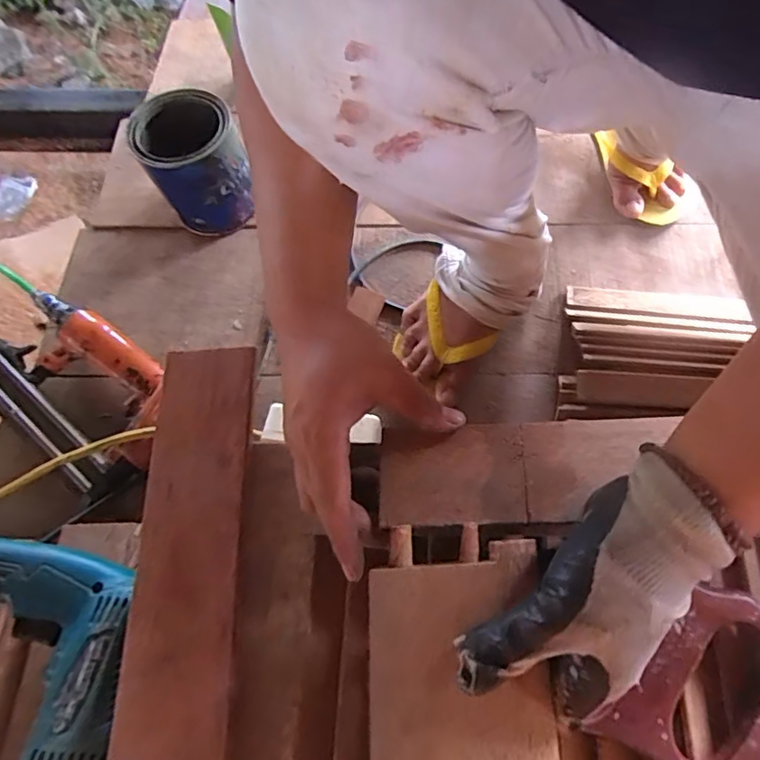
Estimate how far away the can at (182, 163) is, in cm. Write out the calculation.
Endpoints: (161, 93), (231, 234)
Physical size ≈ 18.5 cm
Apparent size = √((231 - 161)² + (234 - 93)²) = 157 px
Focal length ≈ 550 px
Distance = focal length × physical size / apparent size = 550 × 18.5 / 157 = 64.8 cm
